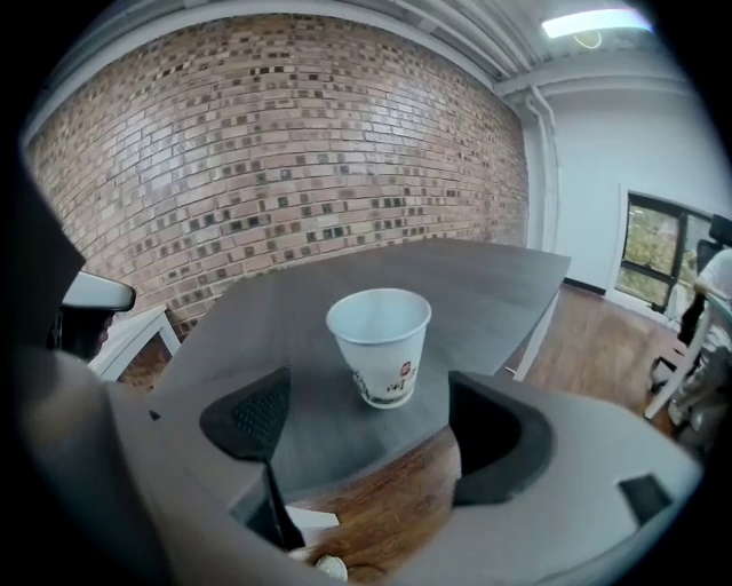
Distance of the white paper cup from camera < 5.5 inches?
yes

